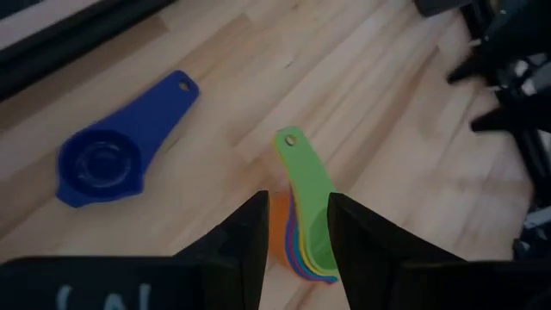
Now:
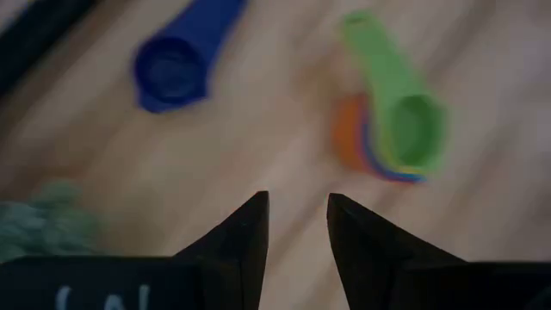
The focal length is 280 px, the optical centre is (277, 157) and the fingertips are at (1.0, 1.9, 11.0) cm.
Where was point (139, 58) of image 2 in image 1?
[67, 149]
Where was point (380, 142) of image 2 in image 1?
[303, 249]
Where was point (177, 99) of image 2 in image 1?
[107, 192]
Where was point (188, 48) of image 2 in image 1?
[128, 142]
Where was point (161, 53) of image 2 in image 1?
[96, 144]
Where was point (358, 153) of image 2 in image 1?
[285, 253]
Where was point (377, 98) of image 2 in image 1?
[302, 209]
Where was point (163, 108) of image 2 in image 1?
[86, 202]
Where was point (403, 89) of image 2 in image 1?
[325, 202]
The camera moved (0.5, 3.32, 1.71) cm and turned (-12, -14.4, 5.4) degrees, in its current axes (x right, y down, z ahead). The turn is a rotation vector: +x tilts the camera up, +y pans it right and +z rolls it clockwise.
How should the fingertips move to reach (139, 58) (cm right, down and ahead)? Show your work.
In image 1: (67, 149)
Lens distortion: small
Corrected for the turn = (67, 149) rotated by (12, 14.4, -5.4) degrees = (156, 109)
Disparity in y = 109 - 58 = 51 px
Pixels from centre = 109 - 157 = -48 px
Depth = (focal length · move down - pixels from centre · move ahead) / disparity = (280 · 3.32 - (-48) · 1.71) / 51 = (929.6 - (-82.08)) / 51 = 1011.68 / 51 = 19.8 cm
Right of the camera ≈ -9.9 cm
Down from the camera ≈ -7.1 cm
From the fingertips = (right, down, depth) - fingertips = (-9.9, -7.1, 19.8) - (1.0, 1.9, 11.0) = (-10.9, -9.0, 8.8) cm
Between the fingers? no
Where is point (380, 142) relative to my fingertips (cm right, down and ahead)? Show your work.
In image 1: (303, 249)
Lens distortion: small
Corrected for the turn = (303, 249) rotated by (12, 14.4, -5.4) degrees = (381, 184)
Disparity in y = 184 - 142 = 42 px
Pixels from centre = 184 - 157 = 27 px
Depth = (focal length · move down - pixels from centre · move ahead) / disparity = (280 · 3.32 - 27 · 1.71) / 42 = (929.6 - 46.17) / 42 = 883.43 / 42 = 21.0 cm
Right of the camera = (x - centre x) · depth / focal length = (380 - 277) · 21.0 / 280 = 7.7 cm
Down from the camera = (y - centre y) · depth / focal length = (142 - 157) · 21.0 / 280 = -1.1 cm
From the fingertips = (right, down, depth) - fingertips = (7.7, -1.1, 21.0) - (1.0, 1.9, 11.0) = (6.7, -3.0, 10.0) cm
Between the fingers? no
